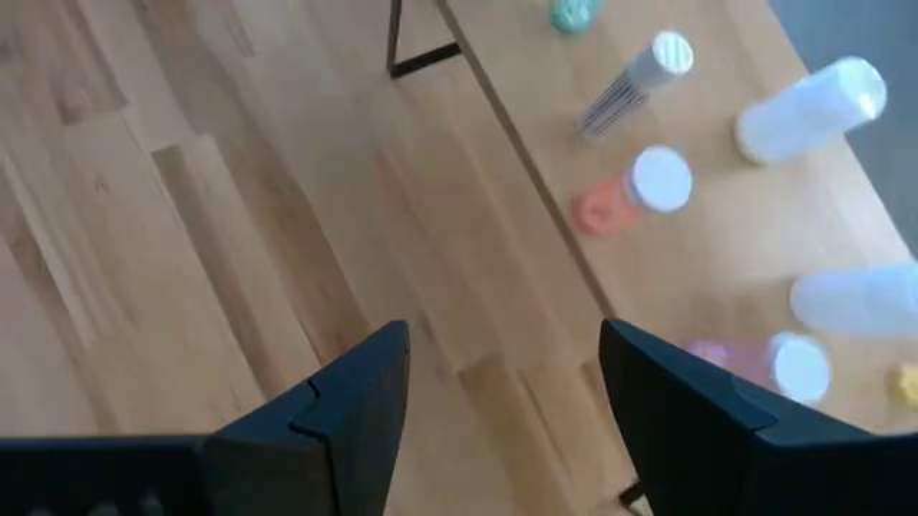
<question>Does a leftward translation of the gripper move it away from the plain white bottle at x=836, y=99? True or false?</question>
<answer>true</answer>
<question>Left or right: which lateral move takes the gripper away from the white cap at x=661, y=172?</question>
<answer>left</answer>
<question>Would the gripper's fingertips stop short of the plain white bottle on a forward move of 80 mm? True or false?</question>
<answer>true</answer>
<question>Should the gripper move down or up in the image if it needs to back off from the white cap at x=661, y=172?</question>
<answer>down</answer>
